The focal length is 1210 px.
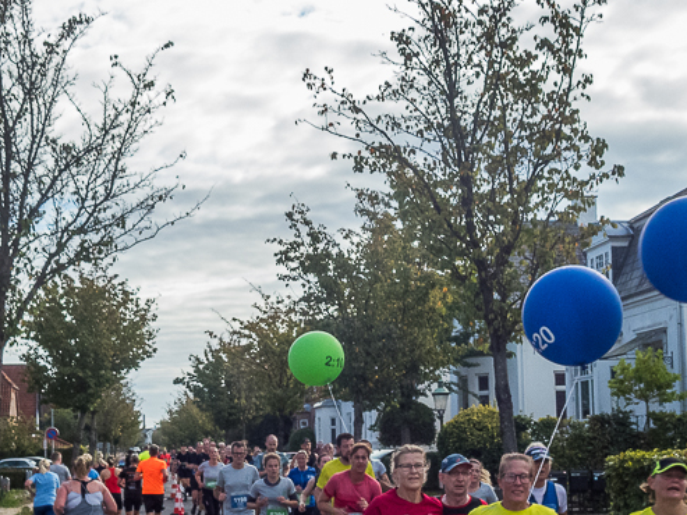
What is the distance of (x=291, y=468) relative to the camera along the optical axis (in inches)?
702

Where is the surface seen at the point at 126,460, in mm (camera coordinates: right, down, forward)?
(-5511, 5149, 30523)

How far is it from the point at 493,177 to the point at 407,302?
18524 millimetres

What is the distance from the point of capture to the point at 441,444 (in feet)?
115

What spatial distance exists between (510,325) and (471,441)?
50.8ft

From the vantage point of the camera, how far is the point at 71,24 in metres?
20.4

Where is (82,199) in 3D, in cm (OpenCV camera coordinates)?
(-429, -92, 2039)

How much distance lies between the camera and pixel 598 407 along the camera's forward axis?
37743 millimetres

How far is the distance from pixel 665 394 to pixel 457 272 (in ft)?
42.1

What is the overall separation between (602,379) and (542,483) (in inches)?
1164

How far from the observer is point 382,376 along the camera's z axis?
119ft

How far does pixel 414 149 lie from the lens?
709 inches

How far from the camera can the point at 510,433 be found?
1716cm

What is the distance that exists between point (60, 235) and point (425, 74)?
22.3 feet

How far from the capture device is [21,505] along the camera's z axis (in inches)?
1443

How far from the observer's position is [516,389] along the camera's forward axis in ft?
143

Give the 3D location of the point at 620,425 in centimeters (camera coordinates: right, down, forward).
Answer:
(642, 388, 2757)

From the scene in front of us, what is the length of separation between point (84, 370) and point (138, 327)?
11.7ft
